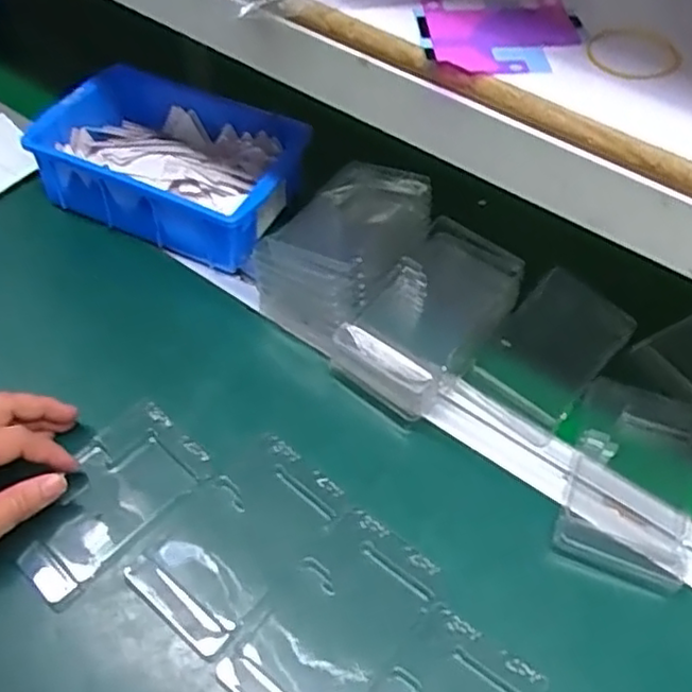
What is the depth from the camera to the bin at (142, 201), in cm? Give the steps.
Edge pixels: (36, 118), (285, 206)
Actual size across the view ≈ 21.6 cm
Size in pixels = sqrt((285 - 36)^2 + (206 - 118)^2) = 264 px
Focal length ≈ 720 px
Distance = focal length * actual size / size in pixels = 720 * 21.6 / 264 = 58.9 cm
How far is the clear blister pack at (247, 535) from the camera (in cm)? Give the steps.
Edge pixels: (302, 458), (162, 620)
Actual size across the view ≈ 13.0 cm
Size in pixels = sqrt((302 - 162)^2 + (620 - 458)^2) = 214 px
Distance = focal length * actual size / size in pixels = 720 * 13.0 / 214 = 43.7 cm
